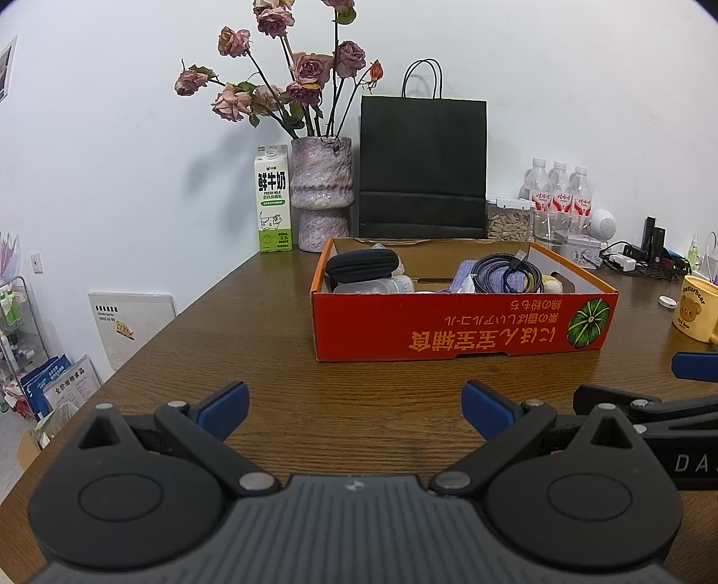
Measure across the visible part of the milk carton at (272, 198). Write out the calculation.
Actual size ≈ 7.0 cm
Opposite edges: (256, 199), (289, 197)
Size in pixels = sqrt((289 - 256)^2 + (199 - 197)^2) = 33 px
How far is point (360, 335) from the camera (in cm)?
29.7
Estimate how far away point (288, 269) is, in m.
0.591
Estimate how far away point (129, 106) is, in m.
0.689
